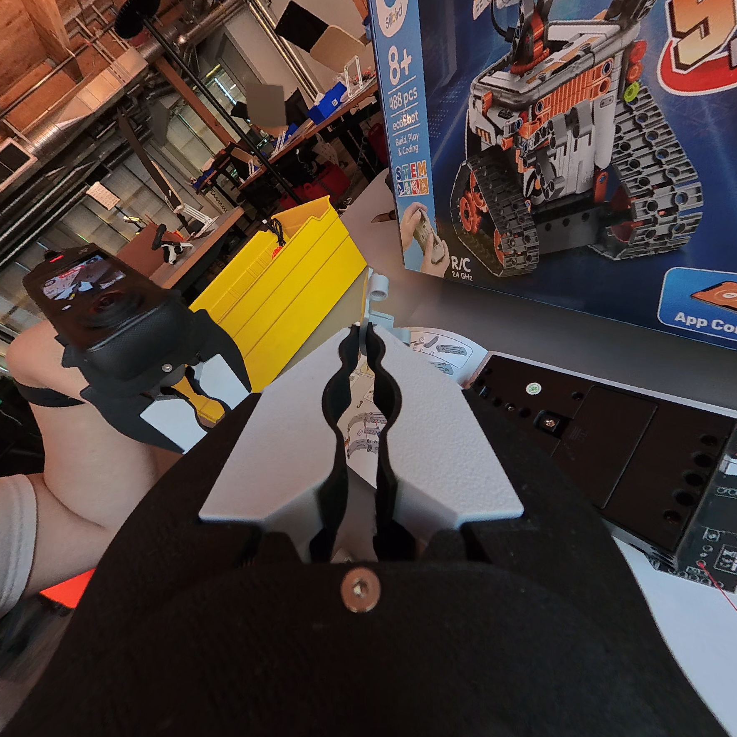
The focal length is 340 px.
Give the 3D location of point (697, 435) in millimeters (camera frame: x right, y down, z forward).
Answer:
(123, 25, 128)

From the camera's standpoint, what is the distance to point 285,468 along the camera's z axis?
7.4 centimetres

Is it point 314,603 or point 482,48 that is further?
point 482,48

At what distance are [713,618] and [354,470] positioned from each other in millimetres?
173

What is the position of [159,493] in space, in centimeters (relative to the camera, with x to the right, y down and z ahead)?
(-4.3, 2.5, 6.9)

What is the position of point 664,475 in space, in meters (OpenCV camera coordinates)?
(0.110, 0.039, 0.127)

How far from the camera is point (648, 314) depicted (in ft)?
0.507

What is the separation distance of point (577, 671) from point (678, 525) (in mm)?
109

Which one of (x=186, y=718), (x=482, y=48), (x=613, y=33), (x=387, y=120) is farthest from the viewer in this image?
(x=387, y=120)

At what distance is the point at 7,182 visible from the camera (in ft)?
14.389

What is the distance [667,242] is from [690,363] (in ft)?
0.215

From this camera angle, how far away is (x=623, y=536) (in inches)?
5.31

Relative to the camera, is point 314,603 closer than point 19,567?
Yes

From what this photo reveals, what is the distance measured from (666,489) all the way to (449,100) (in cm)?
23.5

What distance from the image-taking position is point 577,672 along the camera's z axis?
0.044 metres

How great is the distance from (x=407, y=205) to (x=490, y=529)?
11.12 inches

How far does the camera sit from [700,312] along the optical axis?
0.137m

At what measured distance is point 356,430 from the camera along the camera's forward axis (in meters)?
0.257

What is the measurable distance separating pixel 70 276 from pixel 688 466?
0.907 feet

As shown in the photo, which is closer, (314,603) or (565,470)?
(314,603)

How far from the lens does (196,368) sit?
0.784ft

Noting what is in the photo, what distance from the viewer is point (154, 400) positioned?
0.223m

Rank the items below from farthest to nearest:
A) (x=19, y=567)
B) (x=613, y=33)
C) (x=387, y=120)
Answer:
(x=19, y=567) > (x=387, y=120) > (x=613, y=33)
